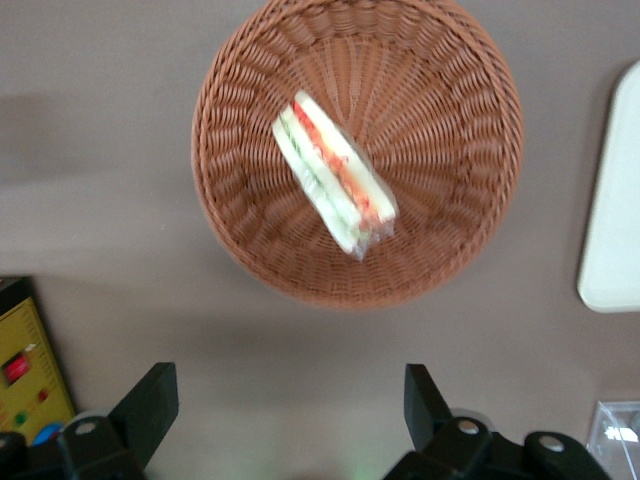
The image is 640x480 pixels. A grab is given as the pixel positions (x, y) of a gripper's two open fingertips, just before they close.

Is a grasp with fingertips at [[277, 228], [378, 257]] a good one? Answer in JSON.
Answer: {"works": false, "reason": "slips"}

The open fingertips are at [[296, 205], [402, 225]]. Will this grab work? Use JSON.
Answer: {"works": true}

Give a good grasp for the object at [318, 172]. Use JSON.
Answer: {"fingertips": [[314, 229], [394, 166]]}

